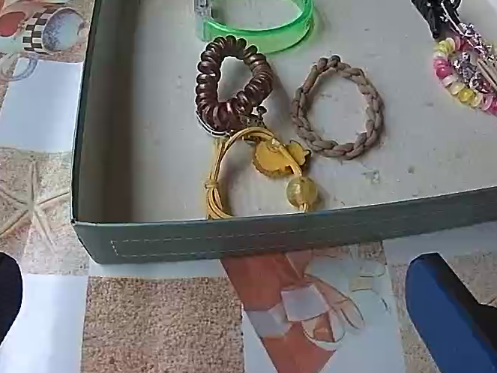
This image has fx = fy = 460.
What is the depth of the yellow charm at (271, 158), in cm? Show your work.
Physical size ≈ 2.4 cm
Edges: (253, 156), (305, 162)
Size in the image = √((305 - 253)² + (162 - 156)²) = 52 px
Depth = focal length · physical size / size in the image = 460 · 2.4 / 52 = 21.2 cm
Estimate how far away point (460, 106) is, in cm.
23.4
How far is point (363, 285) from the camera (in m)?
0.18
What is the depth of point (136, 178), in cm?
21.0
